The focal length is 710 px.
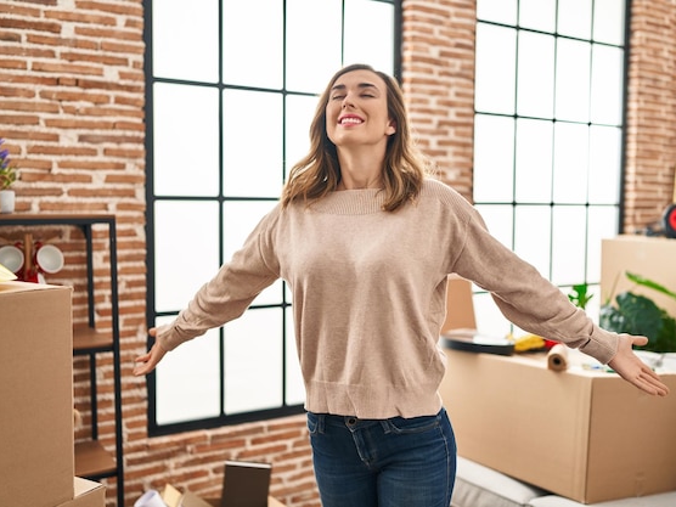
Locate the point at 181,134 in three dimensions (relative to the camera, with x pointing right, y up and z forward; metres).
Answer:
(-0.71, 0.54, 3.24)

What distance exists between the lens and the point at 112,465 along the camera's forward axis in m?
2.64

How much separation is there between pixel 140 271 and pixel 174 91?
2.71ft

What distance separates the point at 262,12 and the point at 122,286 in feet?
4.83

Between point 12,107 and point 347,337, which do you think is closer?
point 347,337

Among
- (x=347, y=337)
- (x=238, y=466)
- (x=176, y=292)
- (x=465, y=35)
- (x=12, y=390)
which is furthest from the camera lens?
(x=465, y=35)

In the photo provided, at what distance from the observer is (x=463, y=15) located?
3.96 metres

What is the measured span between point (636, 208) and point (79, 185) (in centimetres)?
377

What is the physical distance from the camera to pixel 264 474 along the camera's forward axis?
2.71 meters

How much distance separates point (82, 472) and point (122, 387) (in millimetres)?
495

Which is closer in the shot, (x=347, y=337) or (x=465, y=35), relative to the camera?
(x=347, y=337)

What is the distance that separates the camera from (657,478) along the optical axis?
91.2 inches

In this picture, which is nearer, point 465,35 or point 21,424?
point 21,424

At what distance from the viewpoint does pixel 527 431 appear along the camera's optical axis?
7.72ft

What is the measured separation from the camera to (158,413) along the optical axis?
323cm

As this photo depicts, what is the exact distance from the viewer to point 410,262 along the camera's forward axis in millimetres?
1605

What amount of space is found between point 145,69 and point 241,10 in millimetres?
594

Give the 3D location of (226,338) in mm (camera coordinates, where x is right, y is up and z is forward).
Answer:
(-535, -409, 3433)

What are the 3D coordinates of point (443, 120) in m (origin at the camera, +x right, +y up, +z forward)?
(0.58, 0.73, 3.92)

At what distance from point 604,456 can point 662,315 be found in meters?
1.56

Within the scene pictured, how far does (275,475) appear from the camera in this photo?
3.43 metres

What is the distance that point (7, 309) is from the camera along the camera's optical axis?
1.13m

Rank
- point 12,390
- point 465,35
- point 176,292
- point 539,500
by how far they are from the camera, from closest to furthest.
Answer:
point 12,390, point 539,500, point 176,292, point 465,35
